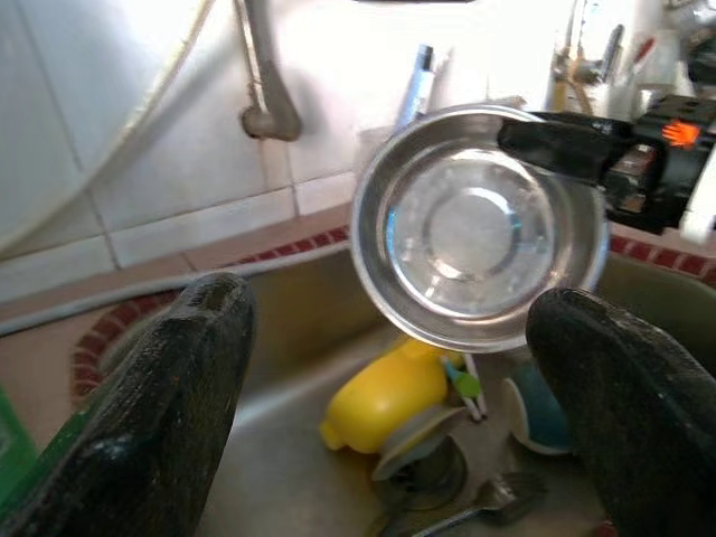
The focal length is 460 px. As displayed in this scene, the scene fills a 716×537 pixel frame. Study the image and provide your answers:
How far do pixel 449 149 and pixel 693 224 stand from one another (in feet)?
0.427

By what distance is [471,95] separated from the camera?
59.0 cm

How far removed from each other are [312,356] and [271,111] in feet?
0.791

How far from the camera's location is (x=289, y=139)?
404mm

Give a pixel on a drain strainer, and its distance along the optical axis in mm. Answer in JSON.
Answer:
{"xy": [420, 453], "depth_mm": 385}

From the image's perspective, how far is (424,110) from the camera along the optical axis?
1.563ft

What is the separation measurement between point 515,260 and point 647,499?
21.3cm

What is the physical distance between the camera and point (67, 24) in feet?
1.144

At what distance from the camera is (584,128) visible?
8.24 inches

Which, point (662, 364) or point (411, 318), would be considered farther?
point (411, 318)

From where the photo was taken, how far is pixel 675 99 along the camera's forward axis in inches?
8.11

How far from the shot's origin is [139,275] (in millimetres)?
406

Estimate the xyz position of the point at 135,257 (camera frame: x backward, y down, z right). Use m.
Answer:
(-0.428, -0.006, -0.214)

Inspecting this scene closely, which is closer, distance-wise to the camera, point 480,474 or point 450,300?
point 450,300

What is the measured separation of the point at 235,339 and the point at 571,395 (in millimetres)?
65

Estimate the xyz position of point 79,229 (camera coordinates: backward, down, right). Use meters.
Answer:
(-0.394, -0.030, -0.247)

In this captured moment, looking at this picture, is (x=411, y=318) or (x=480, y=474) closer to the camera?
(x=411, y=318)

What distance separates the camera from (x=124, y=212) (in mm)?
410
